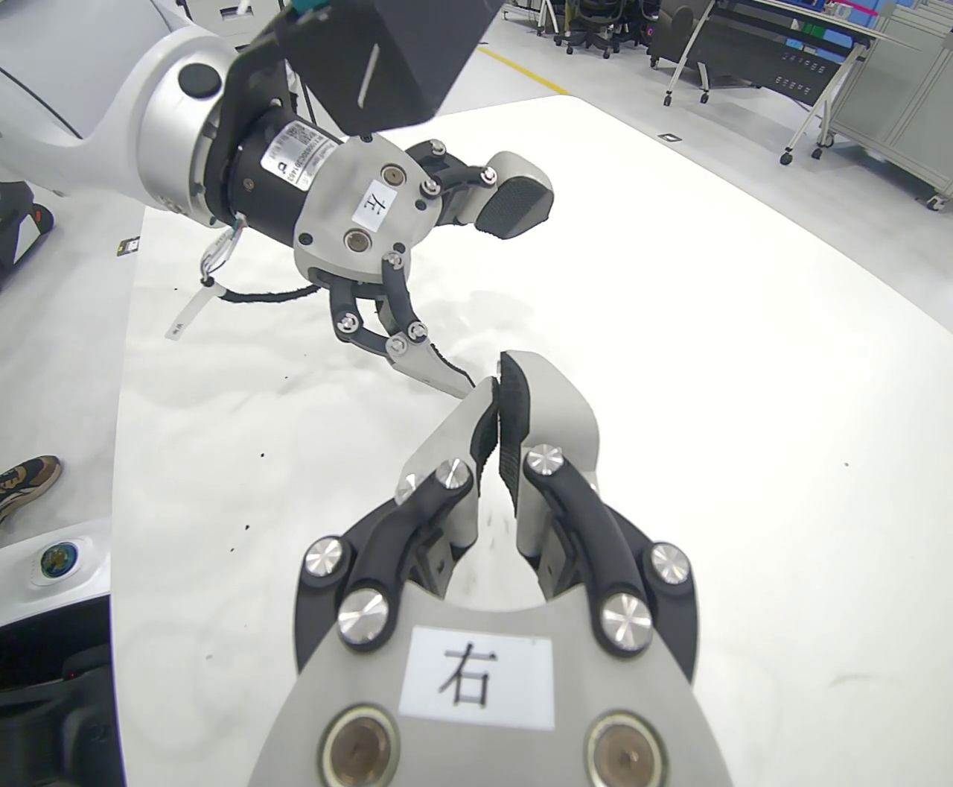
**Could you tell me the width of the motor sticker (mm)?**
21 millimeters

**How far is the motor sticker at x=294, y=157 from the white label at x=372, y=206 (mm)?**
36 millimeters

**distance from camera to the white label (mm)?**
162 millimeters

